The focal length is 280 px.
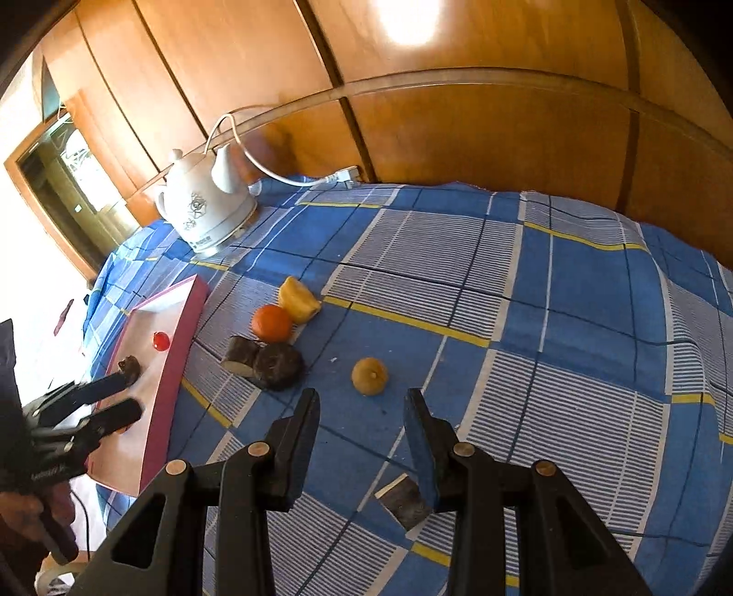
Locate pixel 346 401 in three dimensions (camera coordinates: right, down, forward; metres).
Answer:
(-0.011, 0.062, 0.211)

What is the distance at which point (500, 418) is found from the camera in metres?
0.167

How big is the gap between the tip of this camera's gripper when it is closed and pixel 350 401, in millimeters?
85

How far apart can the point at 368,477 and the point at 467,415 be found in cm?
8.1

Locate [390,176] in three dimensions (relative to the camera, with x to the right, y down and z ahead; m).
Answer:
(0.046, -0.226, 0.401)

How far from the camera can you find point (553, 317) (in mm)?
193

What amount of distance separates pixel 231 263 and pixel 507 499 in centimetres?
41.4

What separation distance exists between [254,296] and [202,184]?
22.2cm

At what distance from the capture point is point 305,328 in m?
0.267

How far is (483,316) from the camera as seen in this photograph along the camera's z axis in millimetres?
216

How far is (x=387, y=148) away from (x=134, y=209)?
4.796ft

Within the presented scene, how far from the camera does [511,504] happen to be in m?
0.062

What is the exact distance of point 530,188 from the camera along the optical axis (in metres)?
0.295

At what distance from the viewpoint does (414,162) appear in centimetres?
35.8

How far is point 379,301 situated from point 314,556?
220 mm

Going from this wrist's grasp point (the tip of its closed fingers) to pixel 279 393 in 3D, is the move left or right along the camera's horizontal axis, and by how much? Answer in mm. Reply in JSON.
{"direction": "left", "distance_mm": 71}

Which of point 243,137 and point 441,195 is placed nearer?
point 441,195

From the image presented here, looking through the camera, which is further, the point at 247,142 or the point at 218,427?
the point at 247,142

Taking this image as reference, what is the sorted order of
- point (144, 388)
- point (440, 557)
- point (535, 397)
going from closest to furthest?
point (440, 557) → point (535, 397) → point (144, 388)

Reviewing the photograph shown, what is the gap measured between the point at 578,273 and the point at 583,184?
0.155 meters

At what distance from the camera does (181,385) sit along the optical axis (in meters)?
0.267

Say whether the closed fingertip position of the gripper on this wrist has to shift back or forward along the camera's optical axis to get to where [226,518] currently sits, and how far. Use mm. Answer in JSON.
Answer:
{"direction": "back", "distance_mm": 82}

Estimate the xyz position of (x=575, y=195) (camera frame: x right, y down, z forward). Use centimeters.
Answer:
(27.9, -16.3, 26.0)

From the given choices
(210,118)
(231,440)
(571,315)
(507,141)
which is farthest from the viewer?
(210,118)

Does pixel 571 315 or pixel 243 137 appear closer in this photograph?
pixel 571 315

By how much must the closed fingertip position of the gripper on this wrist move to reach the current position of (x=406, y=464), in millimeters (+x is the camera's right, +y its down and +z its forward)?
(29, 60, 41)

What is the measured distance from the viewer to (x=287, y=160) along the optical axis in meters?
0.456
